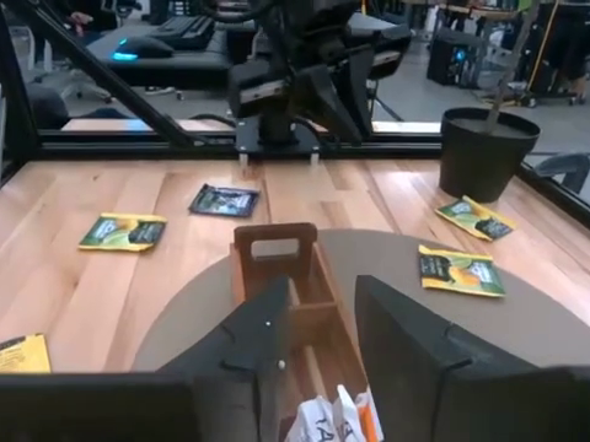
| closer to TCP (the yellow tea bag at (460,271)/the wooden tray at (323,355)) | The wooden tray |
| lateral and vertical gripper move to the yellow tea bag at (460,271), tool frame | Right: 15.8 cm and down: 12.8 cm |
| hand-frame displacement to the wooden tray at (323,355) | Right: 1.5 cm, down: 13.9 cm and forward: 14.6 cm |
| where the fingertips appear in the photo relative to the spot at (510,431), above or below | Above |
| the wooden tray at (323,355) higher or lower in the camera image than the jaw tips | Lower |
